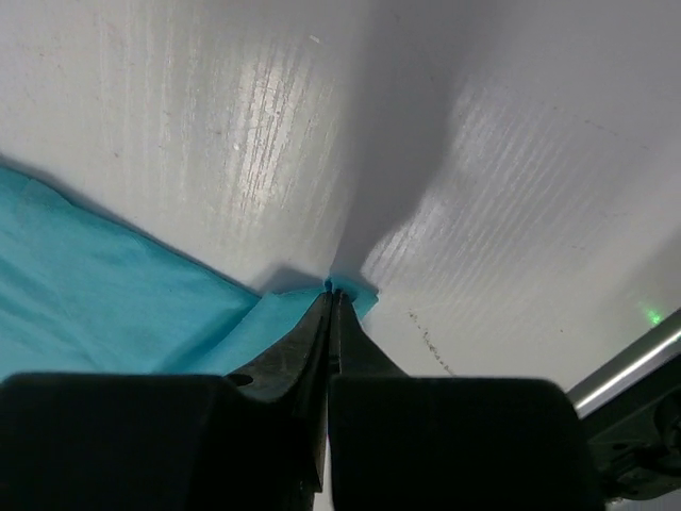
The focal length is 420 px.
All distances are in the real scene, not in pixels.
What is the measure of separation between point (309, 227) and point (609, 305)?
107 mm

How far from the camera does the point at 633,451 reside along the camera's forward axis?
195 mm

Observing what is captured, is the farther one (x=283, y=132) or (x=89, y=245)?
(x=89, y=245)

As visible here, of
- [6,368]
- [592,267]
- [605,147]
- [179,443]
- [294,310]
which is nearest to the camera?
[179,443]

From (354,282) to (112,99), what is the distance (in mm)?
92

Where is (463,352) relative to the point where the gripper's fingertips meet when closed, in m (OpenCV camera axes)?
(0.052, 0.022, 0.020)

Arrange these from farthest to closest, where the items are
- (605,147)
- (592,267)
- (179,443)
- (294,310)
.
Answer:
(294,310)
(592,267)
(605,147)
(179,443)

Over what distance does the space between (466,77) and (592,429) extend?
174 millimetres

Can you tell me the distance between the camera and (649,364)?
0.163m

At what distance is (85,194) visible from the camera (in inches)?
5.31

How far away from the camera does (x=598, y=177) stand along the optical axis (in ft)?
0.371

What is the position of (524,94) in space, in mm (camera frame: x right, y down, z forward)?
(42, -38, 100)

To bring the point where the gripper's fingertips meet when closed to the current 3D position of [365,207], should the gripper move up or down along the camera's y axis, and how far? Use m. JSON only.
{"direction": "up", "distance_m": 0.032}

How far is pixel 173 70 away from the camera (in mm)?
105

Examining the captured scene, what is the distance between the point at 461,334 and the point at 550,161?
0.076 metres

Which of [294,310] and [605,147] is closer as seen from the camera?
[605,147]

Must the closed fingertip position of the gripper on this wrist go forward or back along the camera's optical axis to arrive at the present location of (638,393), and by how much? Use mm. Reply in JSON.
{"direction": "forward", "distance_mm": 24}

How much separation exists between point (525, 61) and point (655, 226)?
0.218 feet

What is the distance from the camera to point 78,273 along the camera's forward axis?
159 millimetres

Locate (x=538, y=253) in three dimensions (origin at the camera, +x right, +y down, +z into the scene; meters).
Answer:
(0.060, 0.000, 0.132)

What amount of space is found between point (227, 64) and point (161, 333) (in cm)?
12.4

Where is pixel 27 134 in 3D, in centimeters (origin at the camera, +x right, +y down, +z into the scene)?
(-9.5, -3.5, 12.2)

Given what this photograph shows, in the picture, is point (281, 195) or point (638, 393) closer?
point (281, 195)

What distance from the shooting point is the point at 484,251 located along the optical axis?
0.134 meters

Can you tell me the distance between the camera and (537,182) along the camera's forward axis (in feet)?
0.380

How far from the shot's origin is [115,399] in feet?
0.108

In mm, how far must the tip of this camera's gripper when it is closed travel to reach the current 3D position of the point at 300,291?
14
